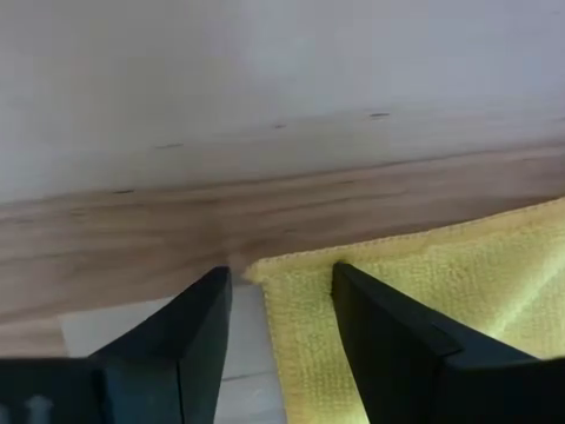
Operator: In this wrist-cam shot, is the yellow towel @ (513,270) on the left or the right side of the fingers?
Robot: right
